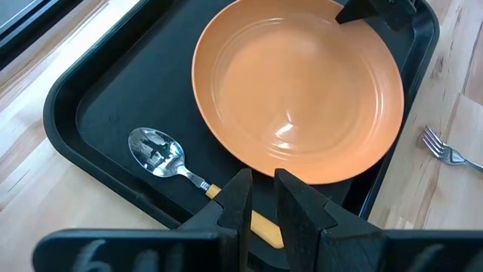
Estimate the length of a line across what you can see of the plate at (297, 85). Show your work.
Actual span: about 24.0 cm
Edge pixels: (194, 92), (402, 92)
Apparent span = 402 - 194 = 208 px
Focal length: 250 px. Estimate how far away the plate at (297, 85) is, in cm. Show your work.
Distance from the camera = focal length * actual span / apparent span = 250 * 24.0 / 208 = 28.8 cm
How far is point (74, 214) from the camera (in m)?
0.241
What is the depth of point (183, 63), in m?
0.306
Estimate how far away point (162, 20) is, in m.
0.321
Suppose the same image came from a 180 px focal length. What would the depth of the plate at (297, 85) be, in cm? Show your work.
Distance from the camera = focal length * actual span / apparent span = 180 * 24.0 / 208 = 20.8 cm
